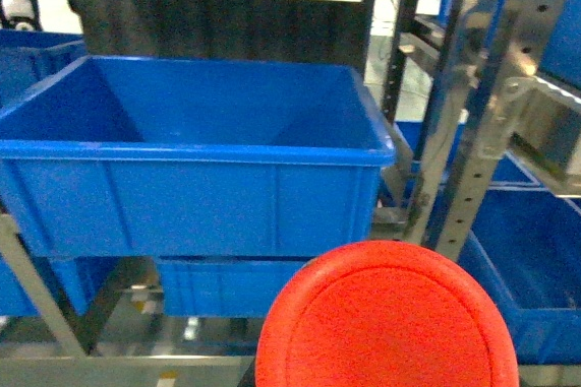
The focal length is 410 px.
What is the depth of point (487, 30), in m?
0.463
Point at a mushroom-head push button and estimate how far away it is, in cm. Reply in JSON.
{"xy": [389, 347], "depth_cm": 6.7}
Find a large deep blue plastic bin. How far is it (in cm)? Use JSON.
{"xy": [187, 173], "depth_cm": 43.6}
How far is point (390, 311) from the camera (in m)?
0.067
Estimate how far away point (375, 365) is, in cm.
6.6
